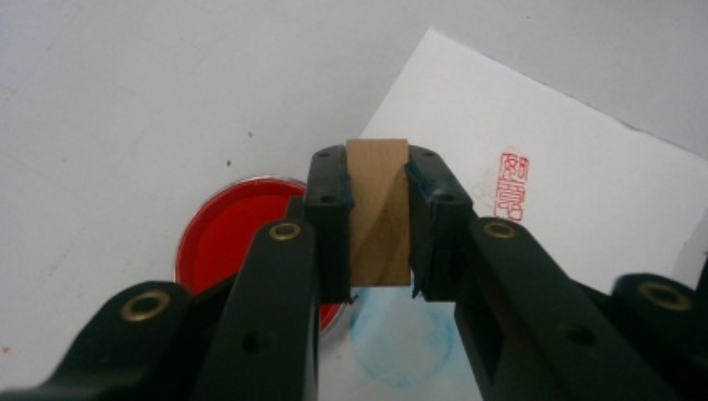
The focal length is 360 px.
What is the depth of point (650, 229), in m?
0.164
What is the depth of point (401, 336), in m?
0.160
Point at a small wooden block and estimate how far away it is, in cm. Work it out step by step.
Position in the image: (376, 156)
Edge pixels: (377, 139), (379, 284)
Size in pixels = √((379 − 377)² + (284 − 139)²) = 145 px
Real size ≈ 4.1 cm
Depth = focal length × real size / size in pixels = 360 × 4.1 / 145 = 10.2 cm
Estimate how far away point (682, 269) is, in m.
0.160
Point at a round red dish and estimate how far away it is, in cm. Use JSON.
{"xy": [249, 204], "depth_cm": 16.4}
